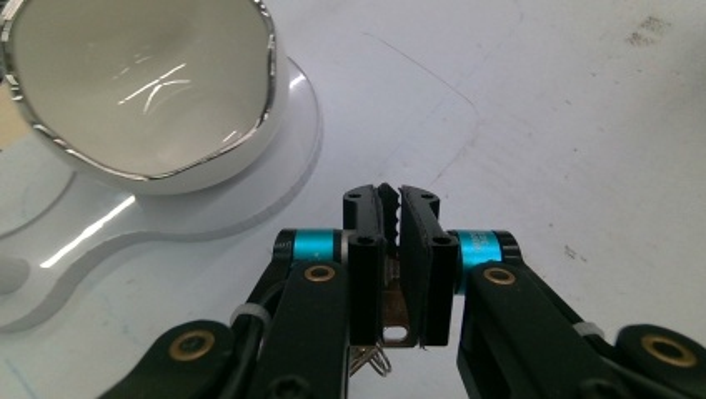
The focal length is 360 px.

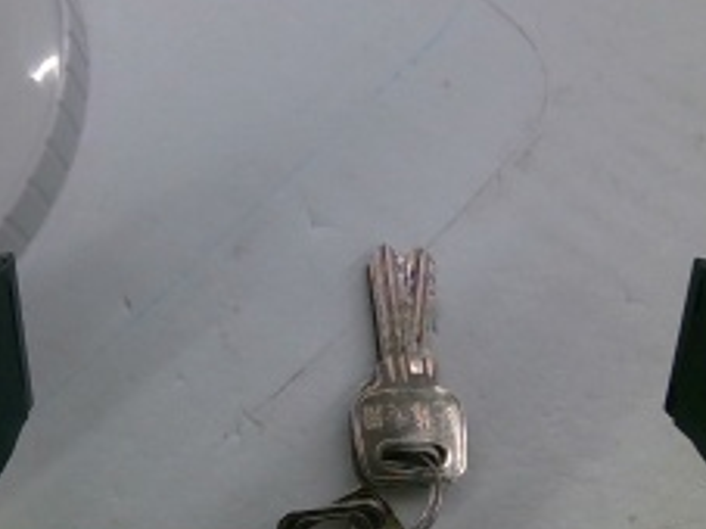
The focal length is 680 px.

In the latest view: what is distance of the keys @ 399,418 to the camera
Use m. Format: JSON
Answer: {"value_m": 0.145}
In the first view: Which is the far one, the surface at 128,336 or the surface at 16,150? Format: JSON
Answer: {"value": "surface at 16,150"}
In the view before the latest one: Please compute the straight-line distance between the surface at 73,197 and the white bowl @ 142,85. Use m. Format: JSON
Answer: {"value_m": 0.084}
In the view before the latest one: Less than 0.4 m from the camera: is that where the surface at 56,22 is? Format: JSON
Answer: {"value": true}
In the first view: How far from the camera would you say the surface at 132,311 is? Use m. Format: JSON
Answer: {"value_m": 0.218}
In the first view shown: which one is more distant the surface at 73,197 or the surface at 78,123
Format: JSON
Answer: {"value": "surface at 73,197"}
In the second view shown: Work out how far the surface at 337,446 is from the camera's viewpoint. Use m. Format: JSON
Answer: {"value_m": 0.150}
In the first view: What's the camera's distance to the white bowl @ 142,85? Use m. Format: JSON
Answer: {"value_m": 0.238}
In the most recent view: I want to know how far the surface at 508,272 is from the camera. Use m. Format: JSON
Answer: {"value_m": 0.167}
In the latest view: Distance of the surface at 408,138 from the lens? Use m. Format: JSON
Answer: {"value_m": 0.175}
